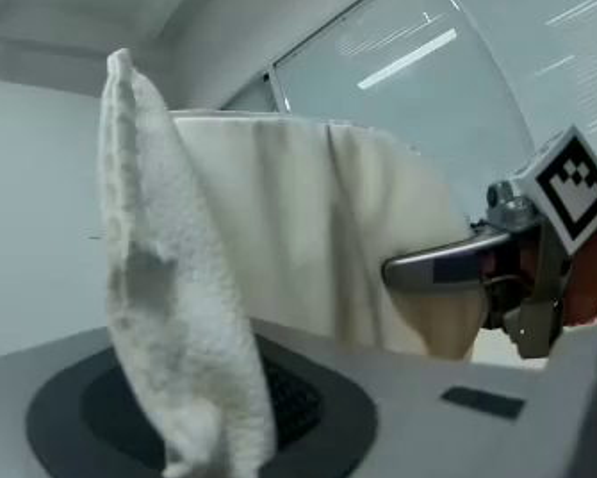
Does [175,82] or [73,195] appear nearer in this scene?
[73,195]

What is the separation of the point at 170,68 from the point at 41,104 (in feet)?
5.011

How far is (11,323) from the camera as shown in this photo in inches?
38.58

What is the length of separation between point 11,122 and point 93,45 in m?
1.211

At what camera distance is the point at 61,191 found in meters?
1.277

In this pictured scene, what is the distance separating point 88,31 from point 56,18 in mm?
344

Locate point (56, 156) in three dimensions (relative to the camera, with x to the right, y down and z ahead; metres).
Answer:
(-1.591, -0.515, 1.244)

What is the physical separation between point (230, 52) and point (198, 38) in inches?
23.94

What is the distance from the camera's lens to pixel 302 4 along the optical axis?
1.510 meters

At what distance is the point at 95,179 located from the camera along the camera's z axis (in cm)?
148.0

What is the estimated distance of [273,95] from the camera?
1708mm

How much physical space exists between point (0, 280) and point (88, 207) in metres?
0.755

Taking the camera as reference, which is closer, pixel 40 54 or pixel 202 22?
pixel 40 54

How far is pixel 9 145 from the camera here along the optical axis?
0.974 metres

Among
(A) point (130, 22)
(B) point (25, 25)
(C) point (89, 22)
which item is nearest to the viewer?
(B) point (25, 25)

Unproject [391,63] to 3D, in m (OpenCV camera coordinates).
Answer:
(0.557, -0.885, 1.314)

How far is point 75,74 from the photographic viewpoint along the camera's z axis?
1.465 m

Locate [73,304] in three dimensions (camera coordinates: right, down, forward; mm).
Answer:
(-1342, 491, 1307)

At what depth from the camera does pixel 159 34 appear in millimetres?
2095

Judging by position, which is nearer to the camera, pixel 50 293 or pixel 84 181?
pixel 50 293

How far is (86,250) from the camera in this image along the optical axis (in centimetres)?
140.4

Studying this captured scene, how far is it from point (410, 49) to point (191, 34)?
7.236 ft

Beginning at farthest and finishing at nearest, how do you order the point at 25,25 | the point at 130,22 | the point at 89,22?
the point at 130,22, the point at 89,22, the point at 25,25
